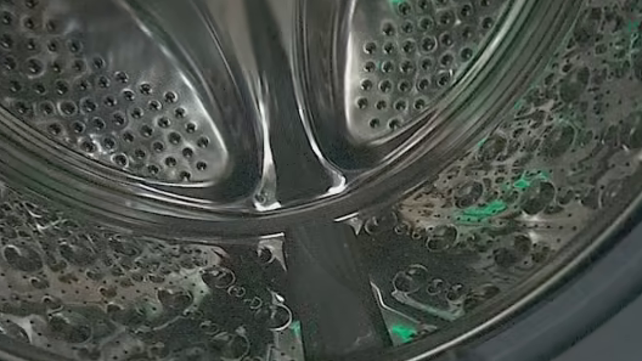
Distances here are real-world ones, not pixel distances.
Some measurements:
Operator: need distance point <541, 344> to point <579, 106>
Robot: Around 0.230 meters.
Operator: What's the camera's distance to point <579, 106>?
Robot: Roughly 0.412 meters.
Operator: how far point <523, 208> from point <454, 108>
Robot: 0.122 meters
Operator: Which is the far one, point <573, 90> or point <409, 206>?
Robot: I'd go with point <409, 206>.
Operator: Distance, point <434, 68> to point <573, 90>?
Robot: roughly 0.109 meters
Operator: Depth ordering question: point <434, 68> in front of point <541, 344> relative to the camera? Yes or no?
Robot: No.
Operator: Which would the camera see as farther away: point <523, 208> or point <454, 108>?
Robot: Point <454, 108> sits farther back.
